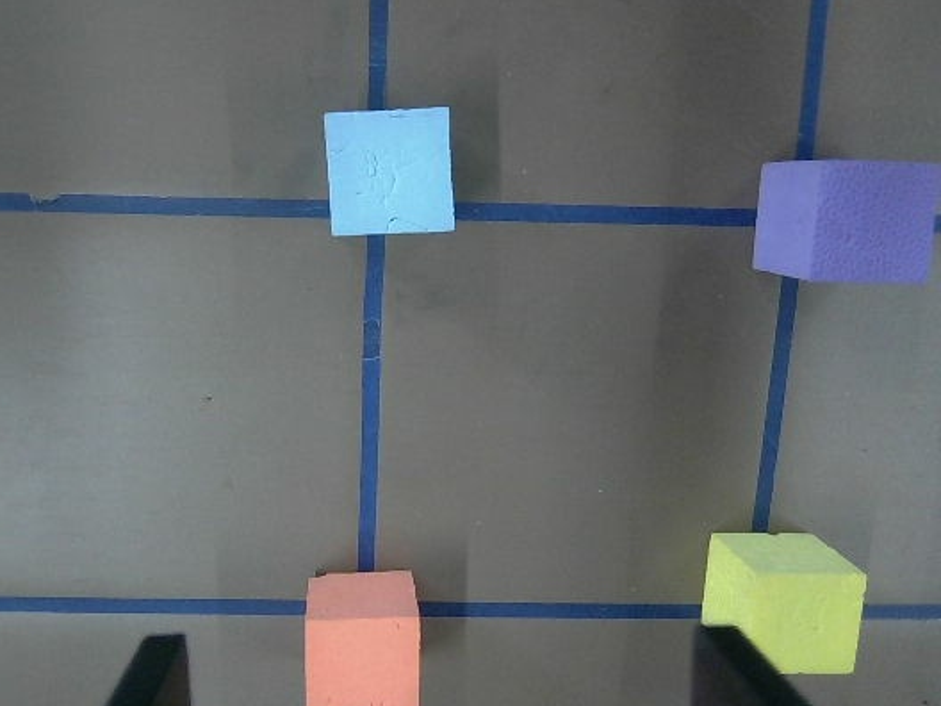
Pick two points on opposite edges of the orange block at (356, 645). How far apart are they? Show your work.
Actual size ≈ 6.1 cm
Edge pixels: (305, 647), (419, 644)
Size in the image = √((419 - 305)² + (647 - 644)²) = 114 px
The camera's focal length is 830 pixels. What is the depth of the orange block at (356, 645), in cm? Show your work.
Depth = focal length × actual size / size in the image = 830 × 6.1 / 114 = 44.4 cm
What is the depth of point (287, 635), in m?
0.505
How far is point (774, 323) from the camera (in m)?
0.476
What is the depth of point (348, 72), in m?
0.447
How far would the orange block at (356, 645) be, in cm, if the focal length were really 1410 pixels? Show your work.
Depth = focal length × actual size / size in the image = 1410 × 6.1 / 114 = 75.4 cm
